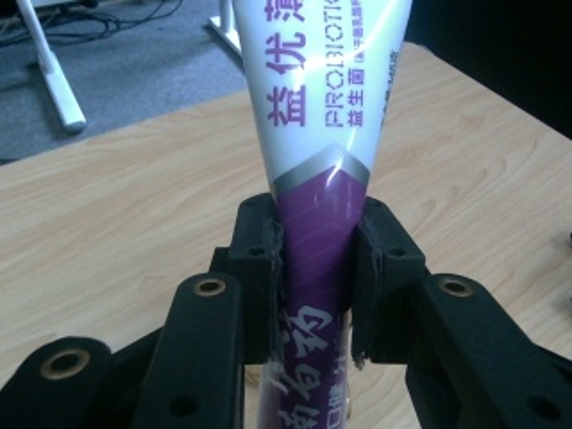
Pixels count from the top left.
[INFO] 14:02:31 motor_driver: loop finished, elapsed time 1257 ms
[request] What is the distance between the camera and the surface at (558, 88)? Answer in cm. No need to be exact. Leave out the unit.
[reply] 81
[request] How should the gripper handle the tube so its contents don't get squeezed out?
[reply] Grip it gently
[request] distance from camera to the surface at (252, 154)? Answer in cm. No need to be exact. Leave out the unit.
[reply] 41
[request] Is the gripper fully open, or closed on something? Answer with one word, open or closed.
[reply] Closed
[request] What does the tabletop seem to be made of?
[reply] Light wood or wood laminate
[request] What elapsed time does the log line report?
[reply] 1257 ms
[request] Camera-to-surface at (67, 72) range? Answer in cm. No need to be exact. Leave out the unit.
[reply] 148
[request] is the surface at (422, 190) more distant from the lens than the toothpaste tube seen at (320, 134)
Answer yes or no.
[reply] yes
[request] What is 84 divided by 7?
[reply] 12
